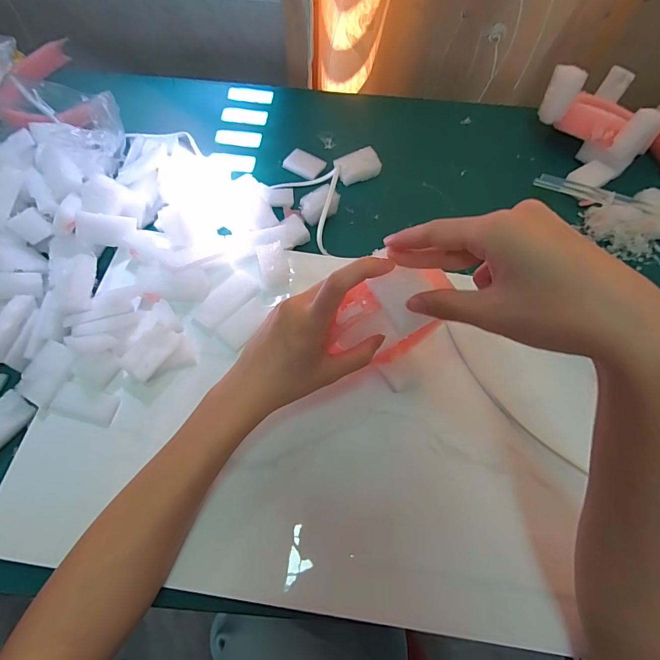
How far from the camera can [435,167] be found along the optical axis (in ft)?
1.595

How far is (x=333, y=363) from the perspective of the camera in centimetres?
27.8

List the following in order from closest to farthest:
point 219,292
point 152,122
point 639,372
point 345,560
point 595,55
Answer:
point 639,372 < point 345,560 < point 219,292 < point 152,122 < point 595,55

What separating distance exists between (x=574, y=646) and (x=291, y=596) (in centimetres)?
19.1

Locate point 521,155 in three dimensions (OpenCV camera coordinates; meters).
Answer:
(0.240, -0.218, 0.499)

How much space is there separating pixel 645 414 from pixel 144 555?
0.924 feet

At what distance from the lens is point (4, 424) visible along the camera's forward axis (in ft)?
1.043

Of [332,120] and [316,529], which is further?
[332,120]

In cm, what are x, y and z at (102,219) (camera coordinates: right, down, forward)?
(-21.2, -10.3, 37.2)

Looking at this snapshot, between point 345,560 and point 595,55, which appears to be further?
point 595,55

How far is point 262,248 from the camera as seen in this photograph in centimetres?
38.4

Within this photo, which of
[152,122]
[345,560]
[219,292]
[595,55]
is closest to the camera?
[345,560]

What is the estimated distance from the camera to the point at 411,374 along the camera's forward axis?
0.348 meters

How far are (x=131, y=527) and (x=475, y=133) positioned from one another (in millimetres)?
559

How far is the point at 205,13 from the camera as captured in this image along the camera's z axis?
59.6 centimetres

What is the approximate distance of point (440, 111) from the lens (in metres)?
0.535

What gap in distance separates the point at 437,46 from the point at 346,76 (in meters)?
0.174

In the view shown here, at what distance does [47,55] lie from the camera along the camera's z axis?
52.8 centimetres

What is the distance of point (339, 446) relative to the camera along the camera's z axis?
0.320 metres

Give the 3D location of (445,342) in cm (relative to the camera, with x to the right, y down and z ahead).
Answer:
(10.3, 1.1, 35.7)

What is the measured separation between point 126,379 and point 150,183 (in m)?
0.208

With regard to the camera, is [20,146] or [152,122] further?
[152,122]

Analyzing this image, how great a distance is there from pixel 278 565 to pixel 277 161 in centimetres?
42.1
